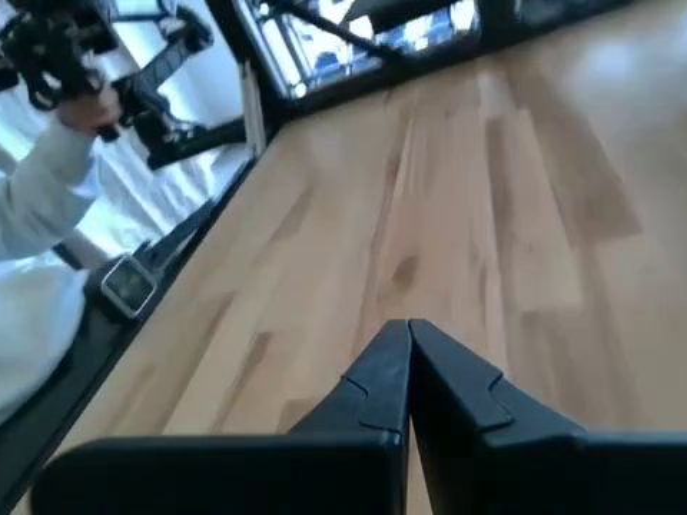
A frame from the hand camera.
* **pixel x=580, y=46 depth from viewpoint:** 525 millimetres
* **lens-to-pixel x=490, y=69 distance:** 585 millimetres
* **sensor-to-pixel x=50, y=411 distance:** 374 millimetres
* **pixel x=261, y=23 depth from viewpoint:** 682 millimetres
* **pixel x=629, y=35 distance to camera:** 496 millimetres
